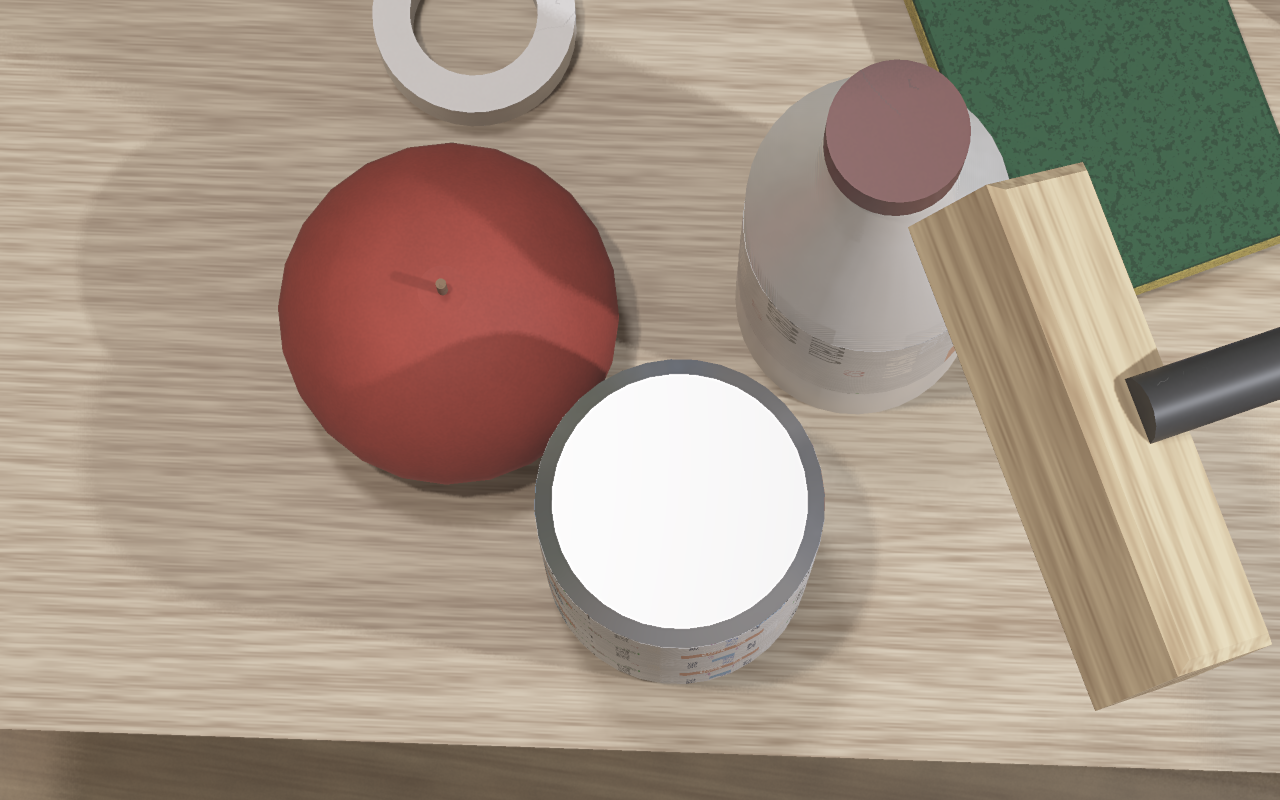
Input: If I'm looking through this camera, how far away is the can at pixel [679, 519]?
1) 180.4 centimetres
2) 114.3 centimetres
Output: 2
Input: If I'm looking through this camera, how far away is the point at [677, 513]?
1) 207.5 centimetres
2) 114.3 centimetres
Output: 2
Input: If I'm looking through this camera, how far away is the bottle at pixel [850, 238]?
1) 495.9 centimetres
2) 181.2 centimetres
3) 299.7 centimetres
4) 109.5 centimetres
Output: 4
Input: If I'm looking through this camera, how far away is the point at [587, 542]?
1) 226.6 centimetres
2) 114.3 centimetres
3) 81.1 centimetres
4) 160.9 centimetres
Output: 2
